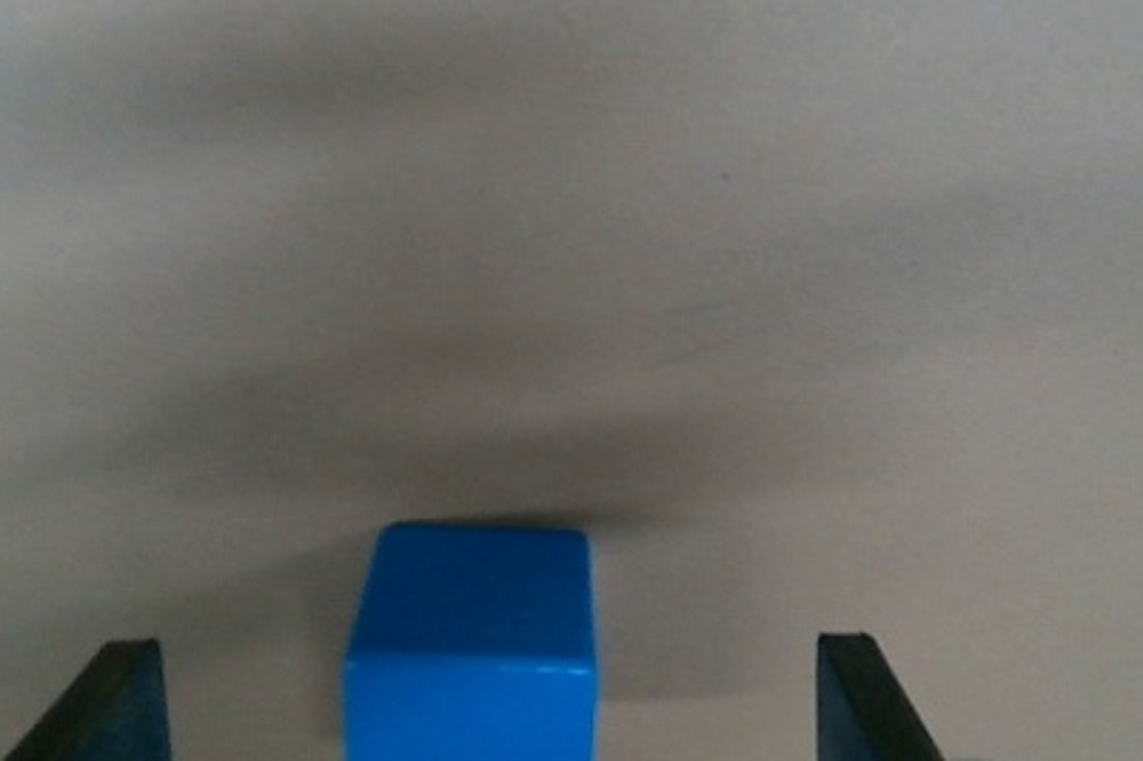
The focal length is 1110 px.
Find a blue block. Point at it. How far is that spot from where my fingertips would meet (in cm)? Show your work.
Where the fingertips would meet: at (490, 651), depth ≈ 16.4 cm
Blue block: at (471, 725), depth ≈ 21.7 cm
Ahead = object depth - fingertip depth = 21.7 - 16.4 = 5.3 cm
Right of the fingertips ≈ -0.7 cm
Down from the fingertips ≈ 3.4 cm
Straight-line distance = sqrt(ahead^2 + right^2 + down^2) = sqrt(5.3^2 + (-0.7)^2 + 3.4^2) = 6.3 cm
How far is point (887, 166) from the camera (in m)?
0.234
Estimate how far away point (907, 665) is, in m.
0.270
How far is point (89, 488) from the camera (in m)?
0.254
